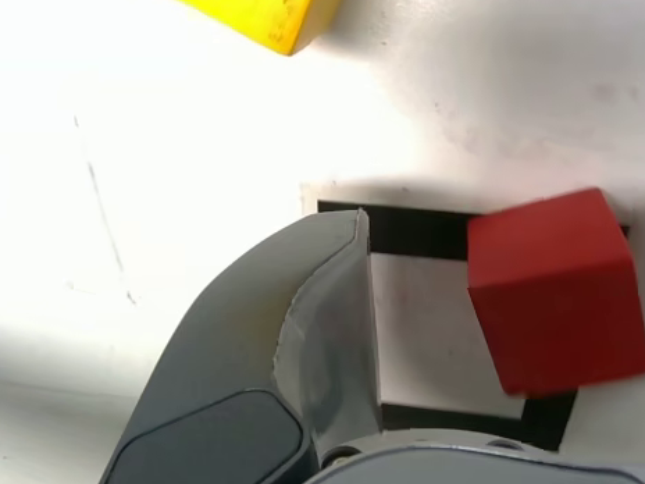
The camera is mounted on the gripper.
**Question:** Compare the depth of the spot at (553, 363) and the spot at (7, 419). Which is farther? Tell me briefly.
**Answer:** The spot at (7, 419) is farther.

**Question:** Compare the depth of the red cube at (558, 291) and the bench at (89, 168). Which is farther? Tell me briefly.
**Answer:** The bench is farther.

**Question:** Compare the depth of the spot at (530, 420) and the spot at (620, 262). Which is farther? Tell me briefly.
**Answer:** The spot at (530, 420) is farther.

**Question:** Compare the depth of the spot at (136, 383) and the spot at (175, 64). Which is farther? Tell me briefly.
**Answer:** The spot at (136, 383) is farther.

